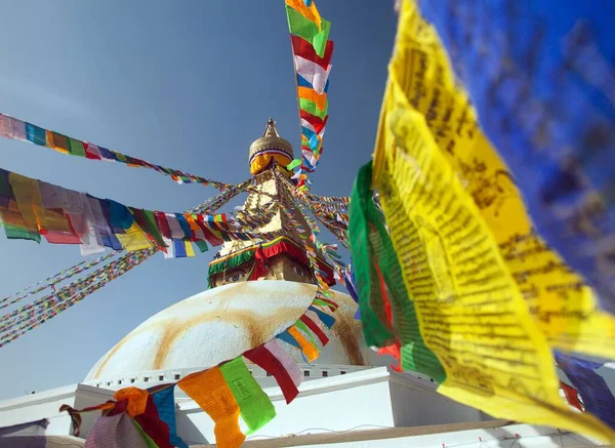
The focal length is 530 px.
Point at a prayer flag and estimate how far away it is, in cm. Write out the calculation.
Pixel: (247, 395)
Endpoints: (230, 361), (263, 425)
Apparent span = √((263 − 230)² + (425 − 361)²) = 72 px
Physical span ≈ 32.2 cm
Distance from the camera = focal length × physical span ÷ apparent span = 530 × 32.2 ÷ 72 = 237.0 cm
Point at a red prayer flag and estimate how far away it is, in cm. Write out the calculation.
Pixel: (274, 370)
Endpoints: (253, 349), (296, 395)
Apparent span = √((296 − 253)² + (395 − 349)²) = 63 px
Physical span ≈ 29.9 cm
Distance from the camera = focal length × physical span ÷ apparent span = 530 × 29.9 ÷ 63 = 251.5 cm
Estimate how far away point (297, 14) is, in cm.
301.8
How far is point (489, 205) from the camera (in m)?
1.142
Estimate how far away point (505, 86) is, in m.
1.050
